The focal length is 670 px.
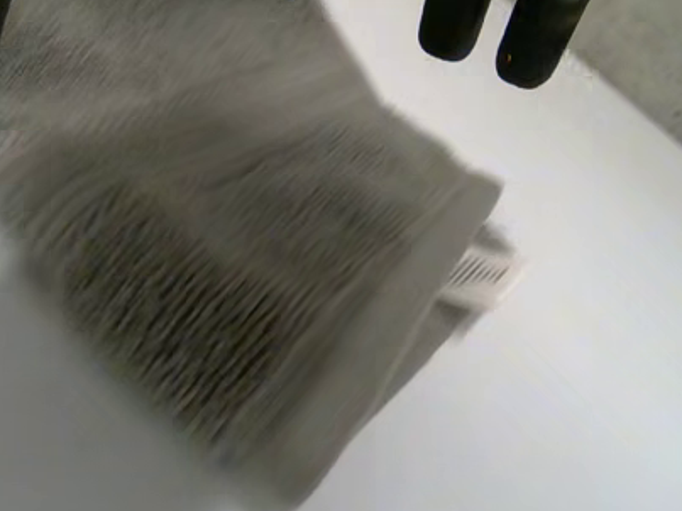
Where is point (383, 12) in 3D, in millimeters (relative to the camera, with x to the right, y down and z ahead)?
(30, -170, 463)

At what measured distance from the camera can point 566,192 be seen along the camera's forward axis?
0.423 m

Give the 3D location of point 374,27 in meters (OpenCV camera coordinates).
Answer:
(0.023, -0.153, 0.444)

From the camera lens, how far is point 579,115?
52.4 cm

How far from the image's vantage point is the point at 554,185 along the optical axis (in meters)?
0.422

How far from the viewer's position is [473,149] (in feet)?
1.340

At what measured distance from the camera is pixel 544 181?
1.379ft

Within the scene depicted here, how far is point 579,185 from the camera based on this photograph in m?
0.438

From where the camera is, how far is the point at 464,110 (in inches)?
17.16

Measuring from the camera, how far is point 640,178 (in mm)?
502

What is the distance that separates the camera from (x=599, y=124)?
0.534m
